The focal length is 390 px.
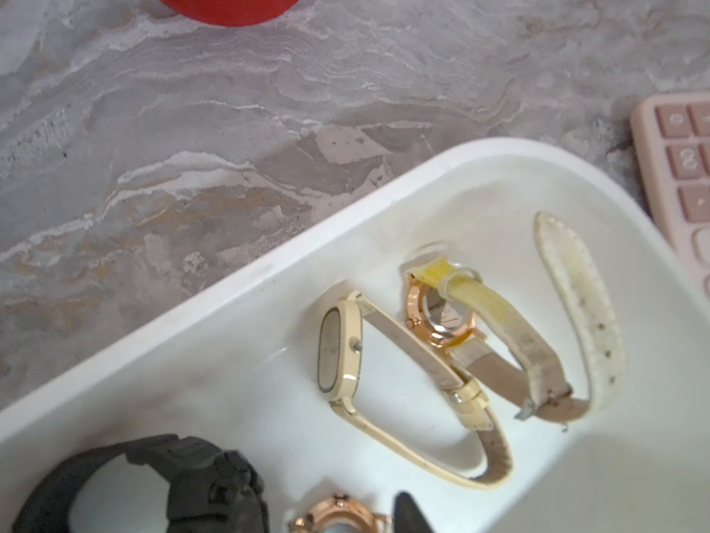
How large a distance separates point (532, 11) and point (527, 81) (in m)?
0.045

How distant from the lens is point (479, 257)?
0.486 ft

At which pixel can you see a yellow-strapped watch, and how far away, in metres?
(441, 317), 0.160 metres

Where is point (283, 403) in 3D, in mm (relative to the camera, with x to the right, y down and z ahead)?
(-27, 48, 142)

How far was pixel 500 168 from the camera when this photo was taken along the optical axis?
11.9cm

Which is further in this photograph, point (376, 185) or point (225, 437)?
point (376, 185)

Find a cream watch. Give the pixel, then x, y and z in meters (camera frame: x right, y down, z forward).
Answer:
(340, 352), at (-0.005, 0.027, 0.126)

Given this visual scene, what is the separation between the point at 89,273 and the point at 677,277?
0.195 meters

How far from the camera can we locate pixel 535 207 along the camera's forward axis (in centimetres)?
12.5

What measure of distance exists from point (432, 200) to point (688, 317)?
80 millimetres

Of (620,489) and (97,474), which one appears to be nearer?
(97,474)

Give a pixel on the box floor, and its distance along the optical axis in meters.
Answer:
(621,507), 0.152 meters

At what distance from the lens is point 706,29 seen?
264 mm

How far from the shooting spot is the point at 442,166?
0.115 m

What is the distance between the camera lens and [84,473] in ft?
0.371

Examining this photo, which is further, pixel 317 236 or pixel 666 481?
pixel 666 481

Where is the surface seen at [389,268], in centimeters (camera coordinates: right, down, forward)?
(1.3, 0.1, 16.1)

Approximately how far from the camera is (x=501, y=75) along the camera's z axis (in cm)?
21.4

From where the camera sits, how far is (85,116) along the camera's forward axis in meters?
0.158

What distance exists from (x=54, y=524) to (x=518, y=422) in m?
0.170
